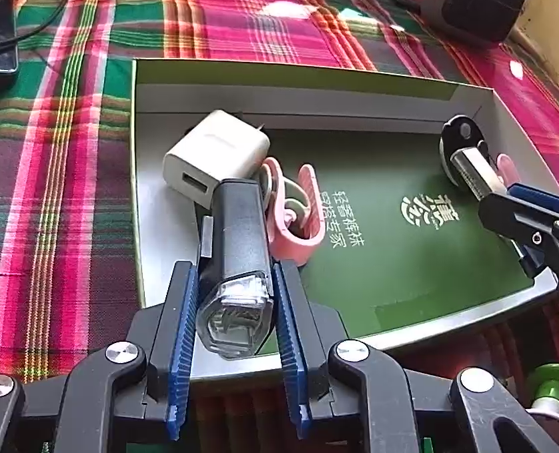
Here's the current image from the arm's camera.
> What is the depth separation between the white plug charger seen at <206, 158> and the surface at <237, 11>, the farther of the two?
12.1 cm
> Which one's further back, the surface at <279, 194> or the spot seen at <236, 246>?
the surface at <279, 194>
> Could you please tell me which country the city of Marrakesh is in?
Marrakesh is in Morocco.
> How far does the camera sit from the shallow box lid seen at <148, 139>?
19.0 cm
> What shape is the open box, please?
Rectangular and shallow
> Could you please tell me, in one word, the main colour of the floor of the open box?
Green
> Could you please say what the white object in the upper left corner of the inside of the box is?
It is a white plug charger.
